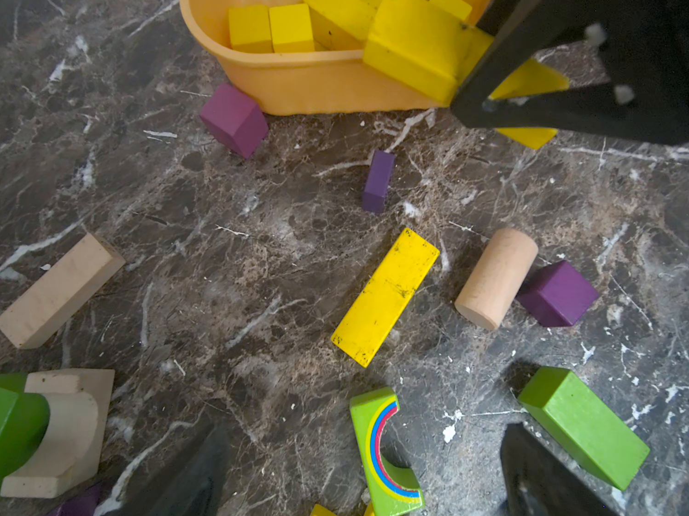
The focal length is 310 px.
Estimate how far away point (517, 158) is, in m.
0.246
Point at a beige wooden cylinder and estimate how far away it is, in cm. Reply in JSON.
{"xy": [495, 278], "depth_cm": 19.7}
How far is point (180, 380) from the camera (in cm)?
20.6
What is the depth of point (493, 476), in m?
0.201
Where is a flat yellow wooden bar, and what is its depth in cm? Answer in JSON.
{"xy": [386, 297], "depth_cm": 20.7}
